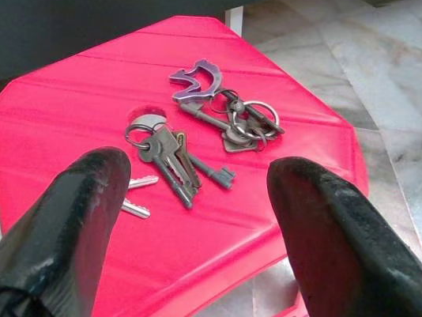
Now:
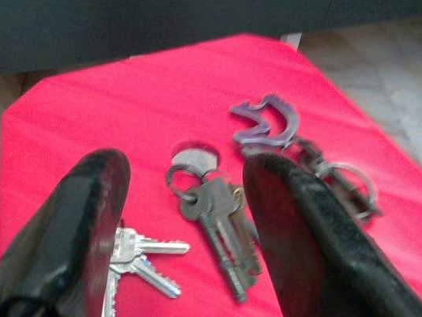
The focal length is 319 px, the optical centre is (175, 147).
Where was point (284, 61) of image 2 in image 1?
[211, 32]
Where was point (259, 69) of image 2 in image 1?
[191, 42]
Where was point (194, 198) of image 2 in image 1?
[148, 146]
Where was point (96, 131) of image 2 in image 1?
[64, 113]
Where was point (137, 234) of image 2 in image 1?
hidden
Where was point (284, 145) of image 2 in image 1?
[212, 96]
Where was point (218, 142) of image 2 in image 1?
[162, 104]
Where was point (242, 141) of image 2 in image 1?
[179, 99]
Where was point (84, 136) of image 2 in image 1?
[55, 118]
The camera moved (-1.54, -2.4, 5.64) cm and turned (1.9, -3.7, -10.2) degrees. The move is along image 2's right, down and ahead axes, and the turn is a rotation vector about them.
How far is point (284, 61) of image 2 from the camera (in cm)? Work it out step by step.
Match in image 1: (211, 32)
Lens distortion: small
Without the rotation = (211, 32) rotated by (-1.9, 3.7, 10.2) degrees = (250, 53)
Shift in x = 250 - 284 = -34 px
Pixels from centre = 250 - 175 = 75 px
Depth = (focal length * move right - pixels from centre * move ahead) / shift = (319 * (-1.54) - 75 * 5.64) / (-34) = (-491.26 - 423) / (-34) = -914.26 / (-34) = 26.9 cm
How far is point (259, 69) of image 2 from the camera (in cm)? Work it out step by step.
Match in image 1: (191, 42)
Lens distortion: small
Without the rotation = (191, 42) rotated by (-1.9, 3.7, 10.2) degrees = (229, 59)
Shift in x = 229 - 259 = -30 px
Pixels from centre = 229 - 175 = 54 px
Depth = (focal length * move right - pixels from centre * move ahead) / shift = (319 * (-1.54) - 54 * 5.64) / (-30) = (-491.26 - 304.56) / (-30) = -795.82 / (-30) = 26.5 cm
